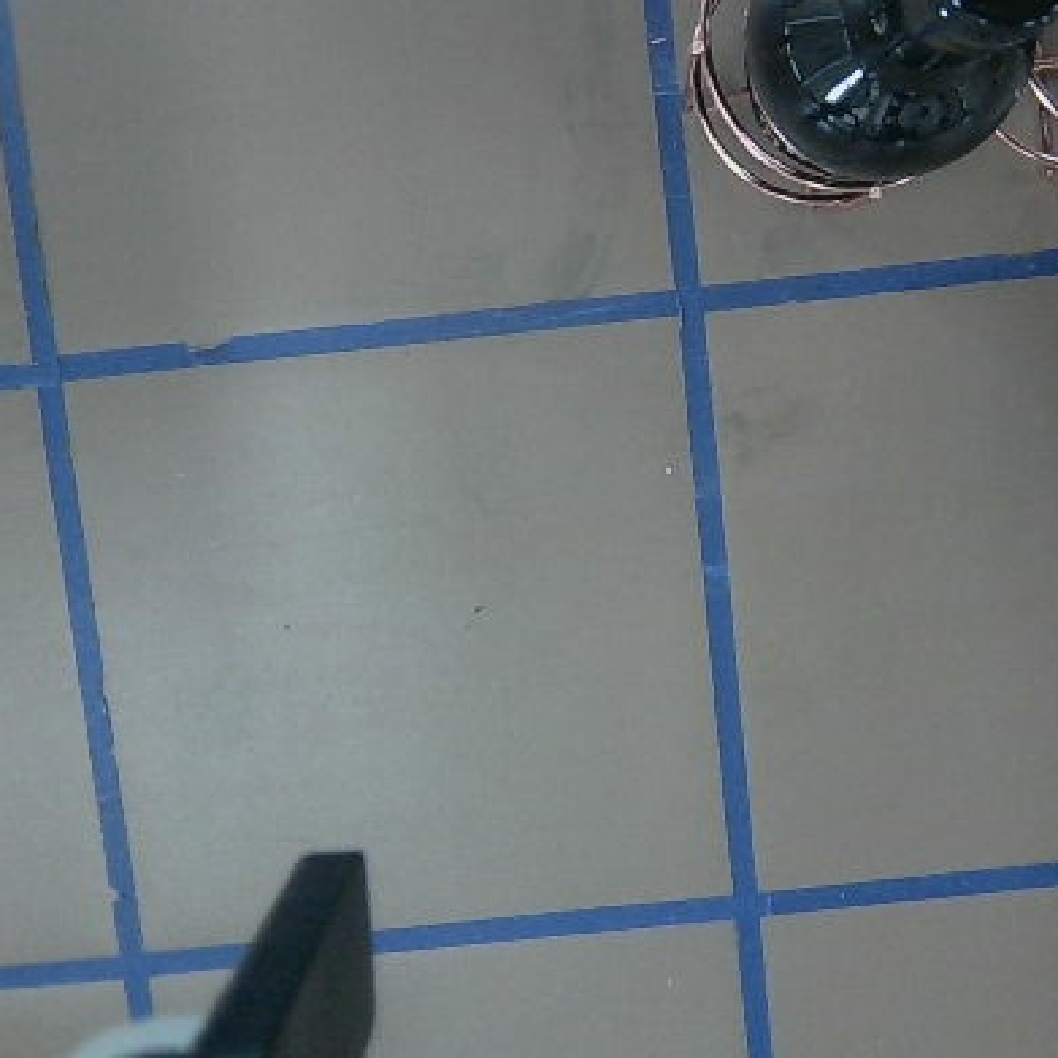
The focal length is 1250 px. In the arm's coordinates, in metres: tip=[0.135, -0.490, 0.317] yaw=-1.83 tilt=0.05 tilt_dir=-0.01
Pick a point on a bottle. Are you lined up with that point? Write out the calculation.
Bottle: at (905, 1)
Going straight down, the gripper lands at: (695, 523)
Error right in the image ≈ 0.041 m
Error up in the image ≈ 0.136 m
Image right, in the arm's axes = (cos(yaw), sin(yaw)) = (cos(-1.83), sin(-1.83)) = (-0.256, -0.967)
Image up, in the arm's axes = (-sin(yaw), cos(yaw)) = (0.967, -0.256)
Move = error right * image right + error up * image up = 0.041 * (-0.256, -0.967) + 0.136 * (0.967, -0.256) = (0.121, -0.074) m
New position = tip + move = (0.135, -0.490) + (0.121, -0.074) = (0.256, -0.564) m
Length of the move = sqrt(0.121^2 + (-0.074)^2) = 0.142 m
Lined up (within 0.02 m)? 0.142 >= 0.02, so no
